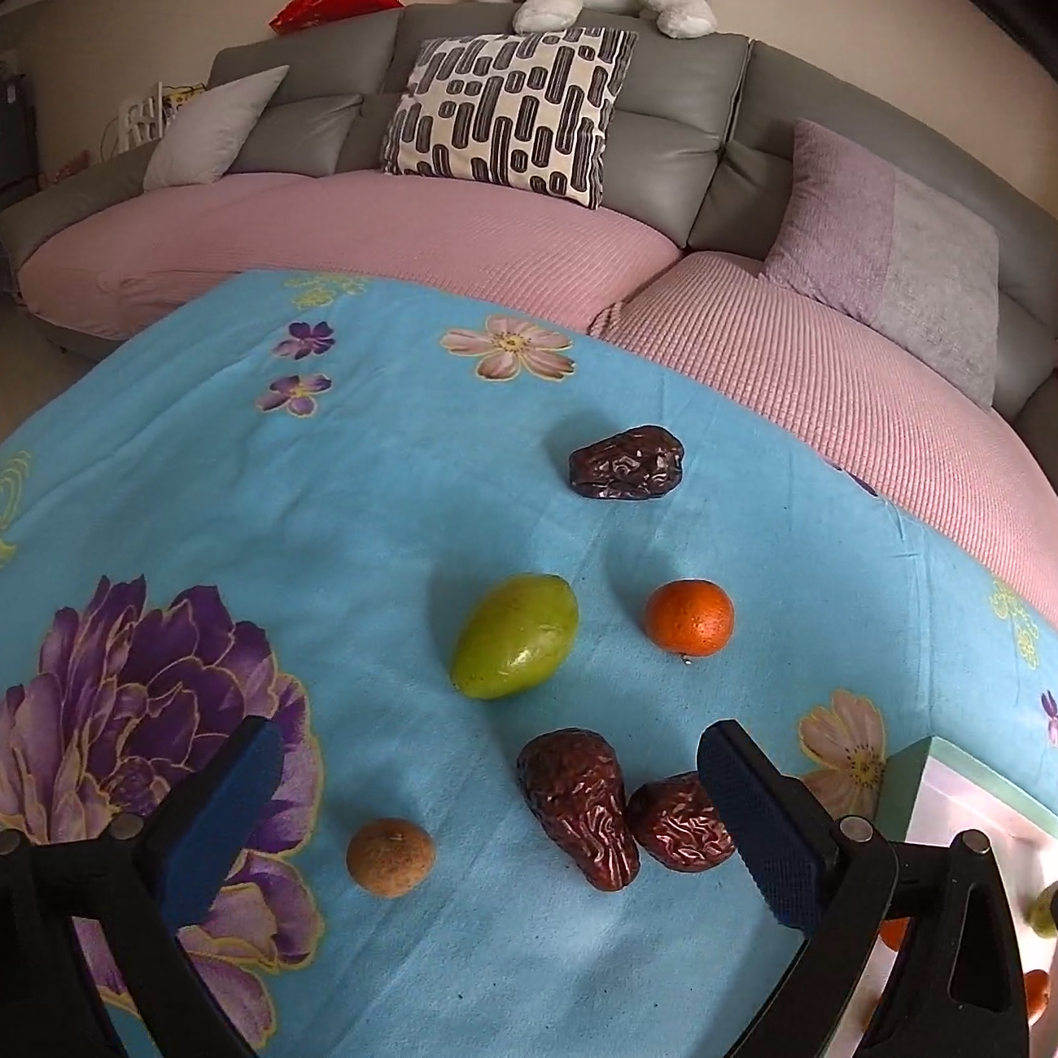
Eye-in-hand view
Scanning the image like a line of Arabic text, which would you come to first, the dark date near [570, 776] or the brown round fruit near [389, 854]? the dark date
If a loop walks image rows from top to bottom, which of the brown round fruit near [389, 854] or the green fruit near [520, 633] does it hit last? the brown round fruit
To move the view from the brown round fruit near [389, 854] over to the dark date, should the frame pan right or left? right
